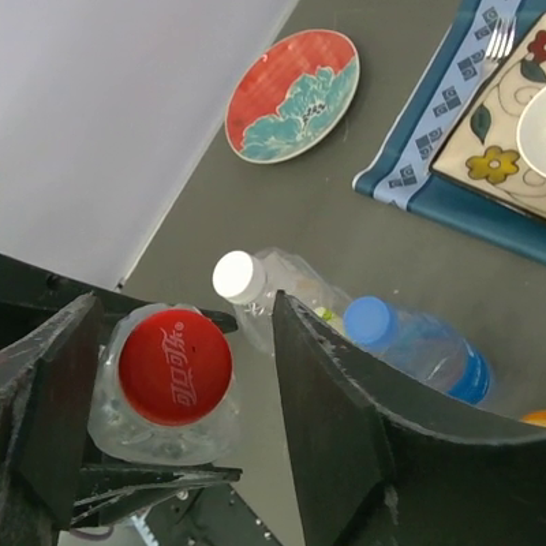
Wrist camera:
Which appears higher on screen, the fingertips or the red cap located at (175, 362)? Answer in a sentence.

In the 2D image, the fingertips appear higher than the red cap located at (175, 362).

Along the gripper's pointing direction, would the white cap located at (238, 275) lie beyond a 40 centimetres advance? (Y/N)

N.

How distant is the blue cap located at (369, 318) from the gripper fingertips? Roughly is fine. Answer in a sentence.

The distance separating the blue cap located at (369, 318) from the fingertips is 23 centimetres.

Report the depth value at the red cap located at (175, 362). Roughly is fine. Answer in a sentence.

Relative to the camera, the red cap located at (175, 362) sits at a depth of 14 centimetres.

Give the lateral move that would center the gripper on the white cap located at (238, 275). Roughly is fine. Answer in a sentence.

Taken left-right from the claw, the white cap located at (238, 275) is located 3 centimetres right.

